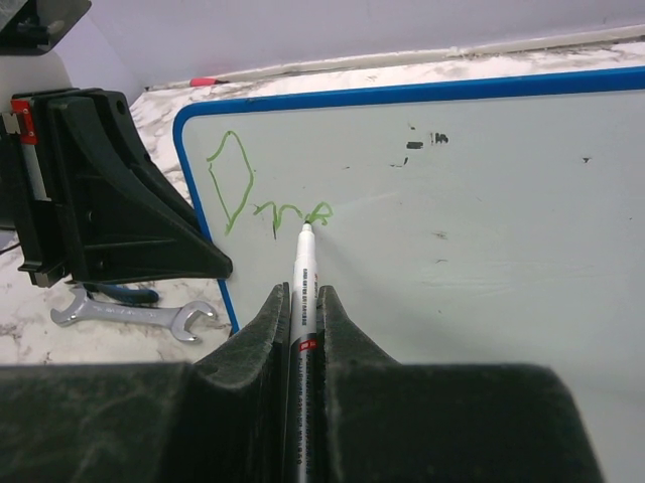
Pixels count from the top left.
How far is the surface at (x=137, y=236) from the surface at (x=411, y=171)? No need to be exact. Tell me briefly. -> I'd say 16 centimetres.
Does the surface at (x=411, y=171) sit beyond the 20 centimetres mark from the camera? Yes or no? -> No
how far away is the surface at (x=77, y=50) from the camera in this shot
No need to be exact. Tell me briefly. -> Estimated at 69 centimetres.
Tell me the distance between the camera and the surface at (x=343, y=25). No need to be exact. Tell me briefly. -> Approximately 57 centimetres.
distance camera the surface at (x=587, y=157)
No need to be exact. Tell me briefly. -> That's 13 centimetres.
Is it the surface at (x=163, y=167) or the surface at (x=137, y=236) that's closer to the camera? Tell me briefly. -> That would be the surface at (x=137, y=236).
